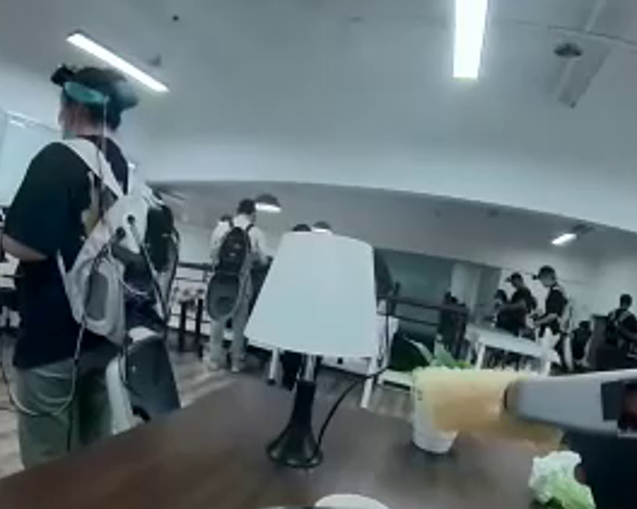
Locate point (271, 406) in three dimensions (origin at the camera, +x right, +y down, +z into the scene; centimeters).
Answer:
(-12.5, 40.4, 90.2)

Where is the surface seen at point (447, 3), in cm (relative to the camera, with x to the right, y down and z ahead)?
(106.7, -213.0, 277.5)

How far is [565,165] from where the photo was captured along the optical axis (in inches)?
130.77

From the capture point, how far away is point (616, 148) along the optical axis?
3.159 m

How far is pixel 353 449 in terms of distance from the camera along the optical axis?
0.728 m

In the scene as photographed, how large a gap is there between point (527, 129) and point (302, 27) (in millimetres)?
2473

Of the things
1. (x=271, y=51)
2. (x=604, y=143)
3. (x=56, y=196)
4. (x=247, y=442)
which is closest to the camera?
(x=247, y=442)

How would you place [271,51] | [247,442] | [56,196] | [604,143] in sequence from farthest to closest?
1. [271,51]
2. [604,143]
3. [56,196]
4. [247,442]

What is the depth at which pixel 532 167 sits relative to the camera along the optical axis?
3410mm

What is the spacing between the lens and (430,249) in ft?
14.488

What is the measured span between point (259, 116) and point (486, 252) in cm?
306.8

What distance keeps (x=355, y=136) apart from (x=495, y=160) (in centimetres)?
142.0

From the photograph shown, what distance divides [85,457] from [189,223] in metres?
4.711

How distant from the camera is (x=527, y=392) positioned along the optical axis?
0.183 meters

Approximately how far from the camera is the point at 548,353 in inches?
130.10

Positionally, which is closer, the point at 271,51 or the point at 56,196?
the point at 56,196

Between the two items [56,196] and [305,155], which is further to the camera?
[305,155]

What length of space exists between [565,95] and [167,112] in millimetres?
4303

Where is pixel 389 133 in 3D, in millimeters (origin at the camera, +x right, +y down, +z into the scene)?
(721, -1241, 3697)

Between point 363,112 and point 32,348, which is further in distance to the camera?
point 363,112

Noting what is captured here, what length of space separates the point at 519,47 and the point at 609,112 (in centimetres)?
121.5

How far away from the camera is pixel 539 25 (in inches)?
102.03

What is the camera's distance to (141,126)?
4238mm
